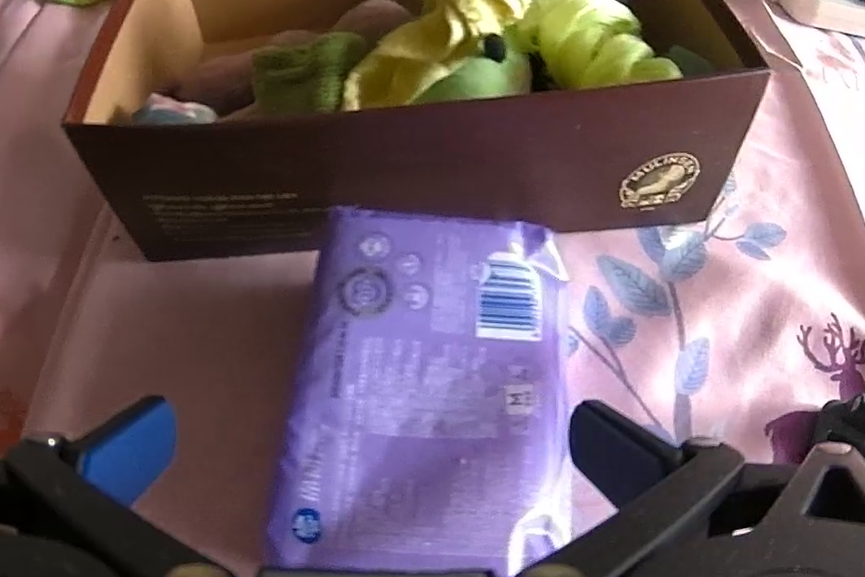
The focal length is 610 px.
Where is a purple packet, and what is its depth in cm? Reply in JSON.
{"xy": [424, 455], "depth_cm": 20.1}
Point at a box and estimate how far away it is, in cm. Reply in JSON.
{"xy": [645, 154], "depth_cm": 25.2}
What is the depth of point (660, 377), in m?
0.262
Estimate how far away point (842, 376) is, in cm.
24.6
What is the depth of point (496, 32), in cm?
25.9
